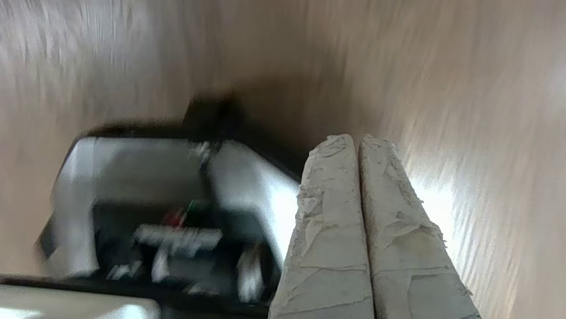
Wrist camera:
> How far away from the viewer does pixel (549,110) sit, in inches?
25.4 inches
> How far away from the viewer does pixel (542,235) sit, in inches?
28.1 inches
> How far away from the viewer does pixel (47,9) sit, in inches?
32.8 inches
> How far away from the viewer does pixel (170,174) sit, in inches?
24.5 inches
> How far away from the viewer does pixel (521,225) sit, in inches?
28.0 inches
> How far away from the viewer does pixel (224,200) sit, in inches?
23.6 inches
